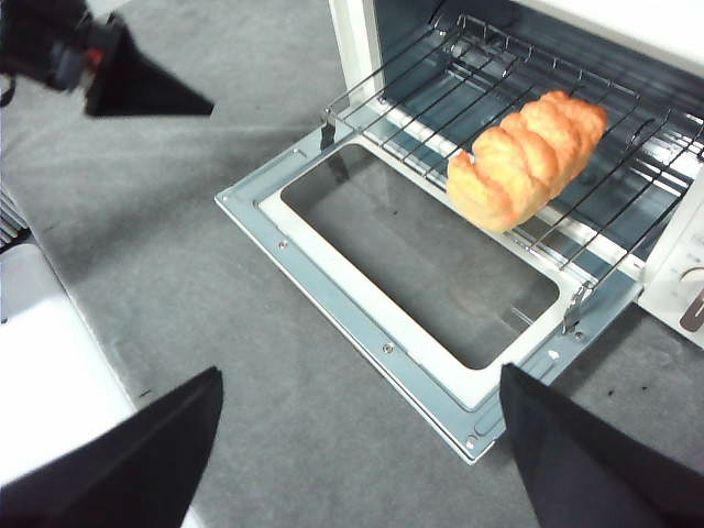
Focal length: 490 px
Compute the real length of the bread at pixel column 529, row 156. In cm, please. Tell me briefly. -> 10.0cm, roughly.
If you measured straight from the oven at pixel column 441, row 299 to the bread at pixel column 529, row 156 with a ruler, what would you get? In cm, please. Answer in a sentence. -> My estimate is 13.8cm.
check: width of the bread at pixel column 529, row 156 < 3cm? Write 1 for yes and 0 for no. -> 0
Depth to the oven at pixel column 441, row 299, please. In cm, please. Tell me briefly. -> 39.0cm.
